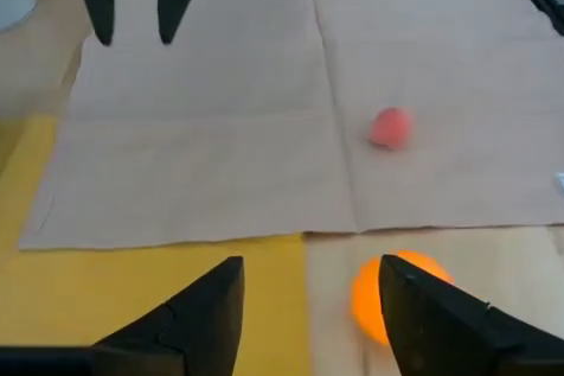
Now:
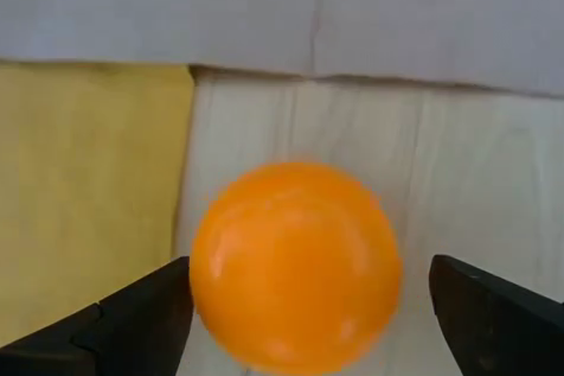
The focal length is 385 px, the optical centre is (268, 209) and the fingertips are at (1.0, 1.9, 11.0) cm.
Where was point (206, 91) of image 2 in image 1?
[309, 247]
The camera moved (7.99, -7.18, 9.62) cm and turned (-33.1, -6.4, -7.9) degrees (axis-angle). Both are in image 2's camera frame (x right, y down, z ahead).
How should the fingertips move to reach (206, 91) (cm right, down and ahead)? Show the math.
In image 1: (309, 247)
Lens distortion: small
Corrected for the turn = (309, 247) rotated by (33.1, 6.4, 7.9) degrees = (373, 18)
Parallax in x = 373 - 206 = 167 px
Pixels from centre = 373 - 268 = 105 px
Depth = (focal length * move right - pixels from centre * move ahead) / parallax = (385 * 7.99 - 105 * 9.62) / 167 = (3076.15 - 1010.1) / 167 = 2066.05 / 167 = 12.4 cm
Right of the camera = (x - centre x) * depth / focal length = (206 - 268) * 12.4 / 385 = -2.0 cm
Down from the camera = (y - centre y) * depth / focal length = (91 - 209) * 12.4 / 385 = -3.8 cm
Offset = (right, down, depth) - fingertips = (-2.0, -3.8, 12.4) - (1.0, 1.9, 11.0) = (-3.0, -5.7, 1.4) cm
Between the fingers? no
